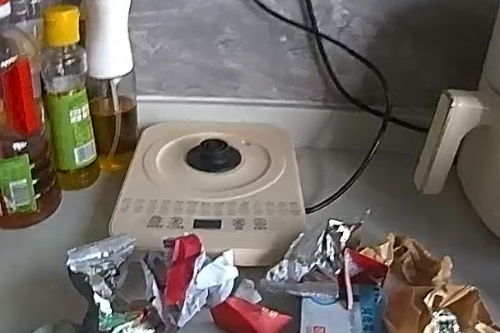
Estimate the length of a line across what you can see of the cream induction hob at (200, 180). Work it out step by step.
Real size ≈ 17.6 cm
Edges: (127, 170), (303, 196)
Size in the image = √((303 − 127)² + (196 − 170)²) = 178 px
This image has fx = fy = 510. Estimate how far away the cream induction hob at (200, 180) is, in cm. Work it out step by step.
Depth = focal length × real size ÷ size in the image = 510 × 17.6 ÷ 178 = 50.4 cm
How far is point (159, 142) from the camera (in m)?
0.527
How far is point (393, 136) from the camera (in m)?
0.614
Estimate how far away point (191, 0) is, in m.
0.505
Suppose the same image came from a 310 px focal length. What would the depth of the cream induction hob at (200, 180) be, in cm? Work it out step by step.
Depth = focal length × real size ÷ size in the image = 310 × 17.6 ÷ 178 = 30.7 cm
